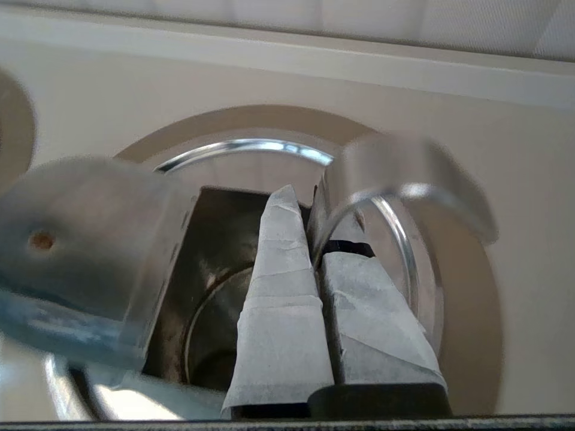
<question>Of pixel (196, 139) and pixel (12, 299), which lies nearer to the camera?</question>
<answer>pixel (12, 299)</answer>
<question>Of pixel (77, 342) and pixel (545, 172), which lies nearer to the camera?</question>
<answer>pixel (77, 342)</answer>
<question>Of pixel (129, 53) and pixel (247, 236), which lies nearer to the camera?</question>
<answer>pixel (247, 236)</answer>
